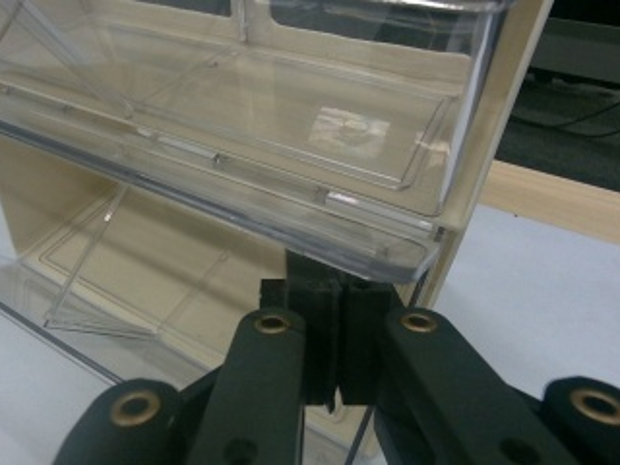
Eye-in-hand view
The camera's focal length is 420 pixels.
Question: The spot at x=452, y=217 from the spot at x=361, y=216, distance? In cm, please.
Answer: 2.8

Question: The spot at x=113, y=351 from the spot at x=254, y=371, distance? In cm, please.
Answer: 21.7

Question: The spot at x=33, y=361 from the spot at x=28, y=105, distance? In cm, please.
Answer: 14.6

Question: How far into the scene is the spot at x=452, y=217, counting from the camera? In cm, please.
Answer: 13.2

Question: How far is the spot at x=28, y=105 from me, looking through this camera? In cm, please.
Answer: 19.4

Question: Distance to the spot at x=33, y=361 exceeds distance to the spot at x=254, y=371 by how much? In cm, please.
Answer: 17.5

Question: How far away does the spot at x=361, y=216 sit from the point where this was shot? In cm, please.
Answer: 13.8

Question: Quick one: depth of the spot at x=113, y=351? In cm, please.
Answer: 24.2

